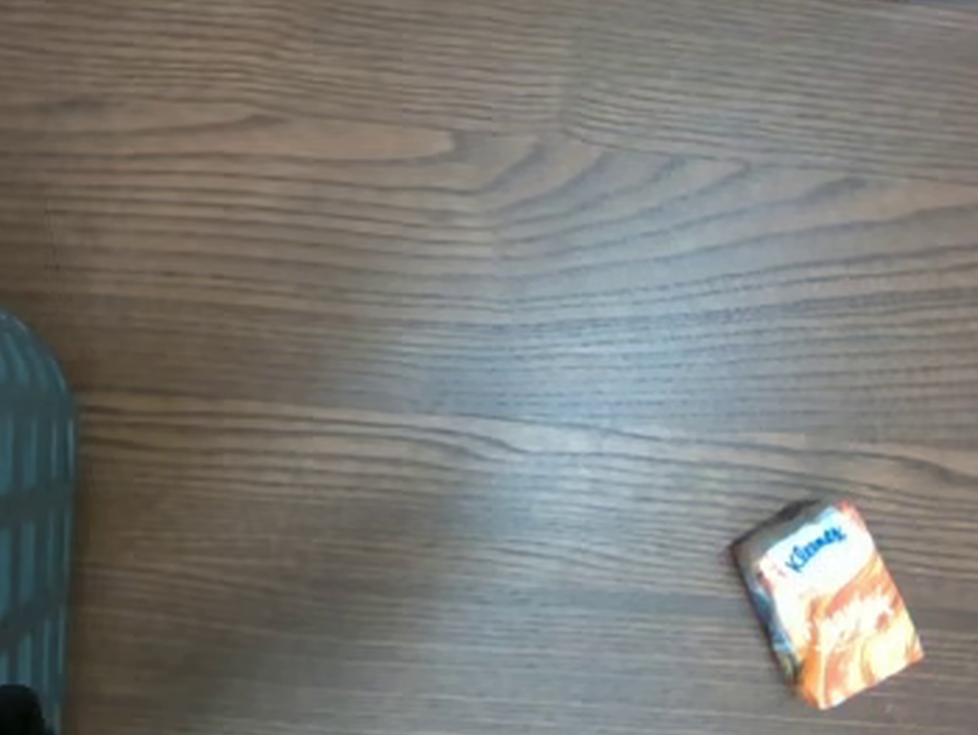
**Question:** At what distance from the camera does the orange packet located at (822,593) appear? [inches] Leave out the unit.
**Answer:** 14.8

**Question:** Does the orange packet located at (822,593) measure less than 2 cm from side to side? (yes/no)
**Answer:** No.

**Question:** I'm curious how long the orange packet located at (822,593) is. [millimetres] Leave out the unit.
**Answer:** 79

